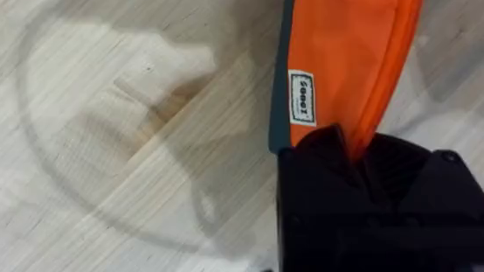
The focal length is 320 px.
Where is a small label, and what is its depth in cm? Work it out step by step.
Location: (302, 87)
Edges: (301, 71), (303, 124)
Apparent size = sqrt((303 - 301)**2 + (124 - 71)**2) = 53 px
Physical size ~ 3.4 cm
Depth = focal length * physical size / apparent size = 320 * 3.4 / 53 = 20.5 cm
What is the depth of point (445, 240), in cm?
10.0
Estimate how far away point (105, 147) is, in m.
0.226
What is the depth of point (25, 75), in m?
0.208
